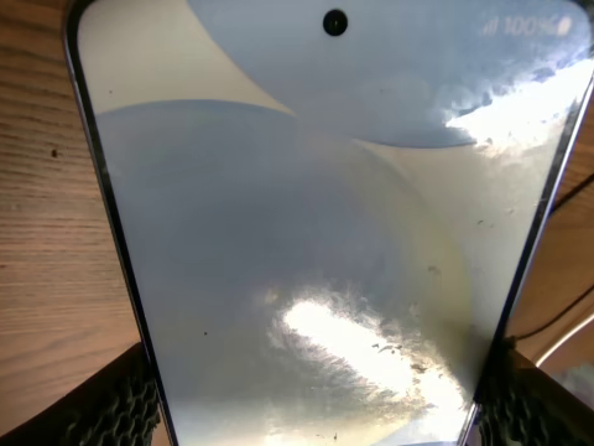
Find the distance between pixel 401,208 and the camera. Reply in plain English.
Depth: 69 mm.
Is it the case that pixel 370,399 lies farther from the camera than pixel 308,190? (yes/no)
yes
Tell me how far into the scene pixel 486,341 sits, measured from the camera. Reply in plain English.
Depth: 82 mm.
